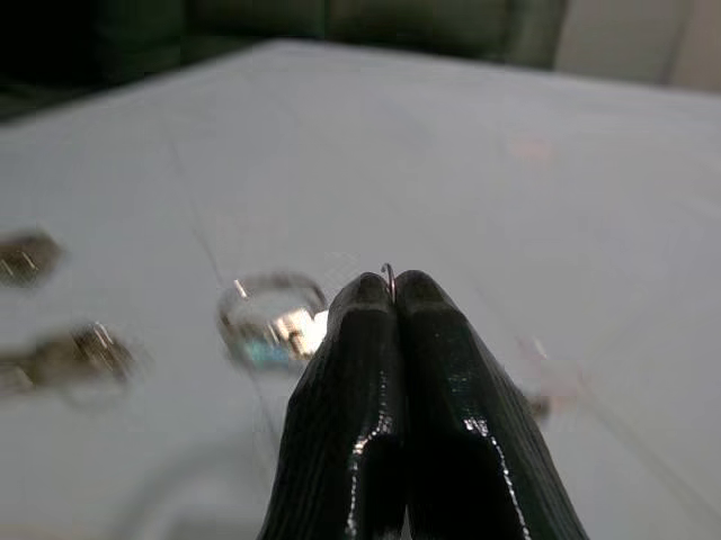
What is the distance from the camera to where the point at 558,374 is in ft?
0.529

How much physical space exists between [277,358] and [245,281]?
0.155ft

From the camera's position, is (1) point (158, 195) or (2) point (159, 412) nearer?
(2) point (159, 412)

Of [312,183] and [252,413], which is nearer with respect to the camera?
[252,413]

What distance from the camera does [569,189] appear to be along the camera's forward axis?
1.025 ft

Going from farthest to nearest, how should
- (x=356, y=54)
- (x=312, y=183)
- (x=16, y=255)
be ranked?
(x=356, y=54) → (x=312, y=183) → (x=16, y=255)

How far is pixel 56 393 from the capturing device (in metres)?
0.136

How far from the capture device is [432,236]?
24.0cm

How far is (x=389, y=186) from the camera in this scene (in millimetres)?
291

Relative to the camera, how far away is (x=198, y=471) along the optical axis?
12.1 cm

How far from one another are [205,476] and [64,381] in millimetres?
58

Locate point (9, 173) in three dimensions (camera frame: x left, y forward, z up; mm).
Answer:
(199, 257, 51)

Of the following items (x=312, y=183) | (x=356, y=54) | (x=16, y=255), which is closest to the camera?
(x=16, y=255)

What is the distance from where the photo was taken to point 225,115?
38.9 cm

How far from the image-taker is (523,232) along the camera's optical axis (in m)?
0.252

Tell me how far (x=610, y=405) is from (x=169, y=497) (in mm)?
139

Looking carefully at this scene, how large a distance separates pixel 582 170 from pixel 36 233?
1.172ft

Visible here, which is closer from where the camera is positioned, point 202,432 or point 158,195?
point 202,432

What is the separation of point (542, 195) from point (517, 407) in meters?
0.266

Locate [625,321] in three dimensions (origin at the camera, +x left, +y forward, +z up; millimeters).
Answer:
(-115, 191, -25)

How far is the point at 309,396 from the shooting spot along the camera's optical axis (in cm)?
6.5

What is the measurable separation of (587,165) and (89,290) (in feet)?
1.160

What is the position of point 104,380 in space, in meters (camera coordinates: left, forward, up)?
(0.080, 0.142, -0.038)
